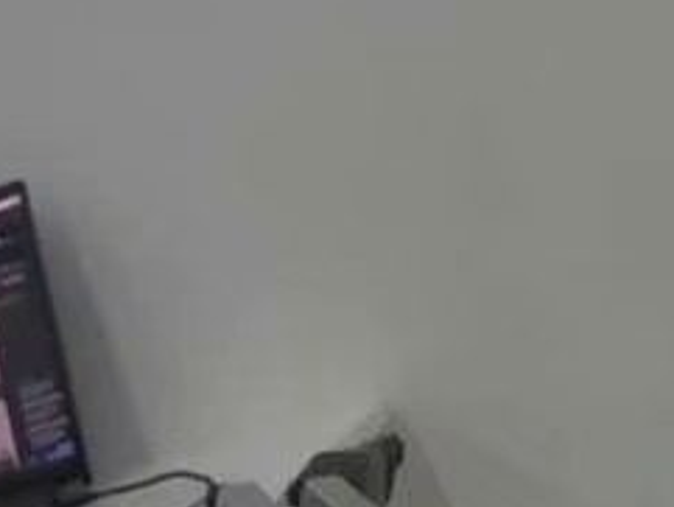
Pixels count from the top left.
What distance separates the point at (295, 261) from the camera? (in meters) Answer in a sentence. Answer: The z-distance from the camera to the point at (295, 261) is 0.755m.
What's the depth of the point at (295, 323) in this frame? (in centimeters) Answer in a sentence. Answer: The point at (295, 323) appears at a camera distance of 76.3cm.
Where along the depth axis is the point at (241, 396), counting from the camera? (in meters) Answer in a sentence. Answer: The camera sees the point at (241, 396) at a depth of 0.792m.
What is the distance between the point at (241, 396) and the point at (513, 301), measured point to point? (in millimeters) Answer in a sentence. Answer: The 3D distance between the point at (241, 396) and the point at (513, 301) comes to 243mm.
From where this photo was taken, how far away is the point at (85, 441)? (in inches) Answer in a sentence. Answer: The camera is separated from the point at (85, 441) by 33.5in.
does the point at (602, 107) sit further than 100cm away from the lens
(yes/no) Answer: no
